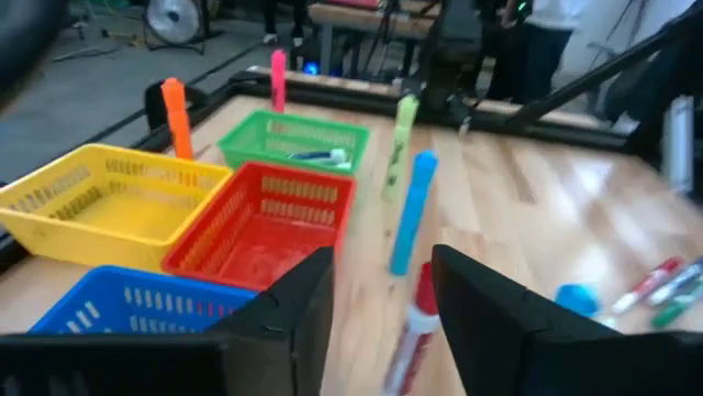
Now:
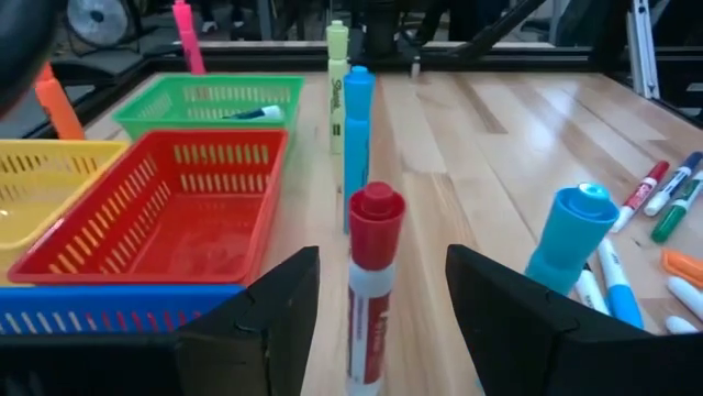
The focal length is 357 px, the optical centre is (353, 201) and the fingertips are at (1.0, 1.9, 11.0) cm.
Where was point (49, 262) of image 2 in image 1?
[180, 259]
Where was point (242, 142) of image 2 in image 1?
[318, 183]
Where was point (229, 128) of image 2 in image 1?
[310, 169]
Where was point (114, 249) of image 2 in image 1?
[212, 254]
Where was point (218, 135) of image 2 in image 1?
[300, 174]
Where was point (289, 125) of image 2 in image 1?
[356, 174]
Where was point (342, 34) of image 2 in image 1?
[411, 106]
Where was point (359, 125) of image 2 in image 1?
[419, 193]
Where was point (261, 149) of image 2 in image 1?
[332, 191]
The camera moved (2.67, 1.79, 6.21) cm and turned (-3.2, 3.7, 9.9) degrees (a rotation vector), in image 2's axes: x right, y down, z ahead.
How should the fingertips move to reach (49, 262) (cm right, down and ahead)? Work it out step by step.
Same point in image 1: (180, 259)
Lens distortion: small
With the camera's turn undone = (180, 259) rotated by (3.2, -3.7, -9.9) degrees = (164, 272)
Disparity in x = 164 - 49 = 115 px
Pixels from centre = 164 - 353 = -189 px
Depth = (focal length * move right - pixels from centre * move ahead) / disparity = (357 * 2.67 - (-189) * 6.21) / 115 = (953.19 - (-1173.69)) / 115 = 2126.88 / 115 = 18.5 cm
Right of the camera ≈ -16.0 cm
Down from the camera ≈ 3.2 cm
Offset = (right, down, depth) - fingertips = (-16.0, 3.2, 18.5) - (1.0, 1.9, 11.0) = (-17.0, 1.3, 7.5) cm
Between the fingers? no
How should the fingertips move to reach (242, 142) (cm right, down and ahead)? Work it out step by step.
Same point in image 1: (318, 183)
Lens distortion: small
With the camera's turn undone = (318, 183) rotated by (3.2, -3.7, -9.9) degrees = (290, 171)
Disparity in x = 290 - 242 = 48 px
Pixels from centre = 290 - 353 = -63 px
Depth = (focal length * move right - pixels from centre * move ahead) / disparity = (357 * 2.67 - (-63) * 6.21) / 48 = (953.19 - (-391.23)) / 48 = 1344.42 / 48 = 28.0 cm
Right of the camera = (x - centre x) * depth / focal length = (242 - 353) * 28.0 / 357 = -8.7 cm
Down from the camera = (y - centre y) * depth / focal length = (142 - 201) * 28.0 / 357 = -4.6 cm
Offset = (right, down, depth) - fingertips = (-8.7, -4.6, 28.0) - (1.0, 1.9, 11.0) = (-9.7, -6.5, 17.0) cm
Between the fingers? no
